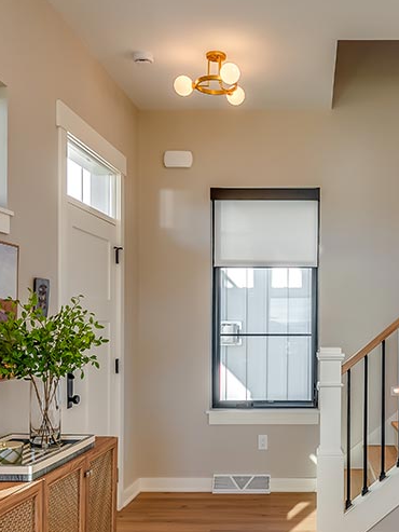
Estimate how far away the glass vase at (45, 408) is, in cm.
248.2
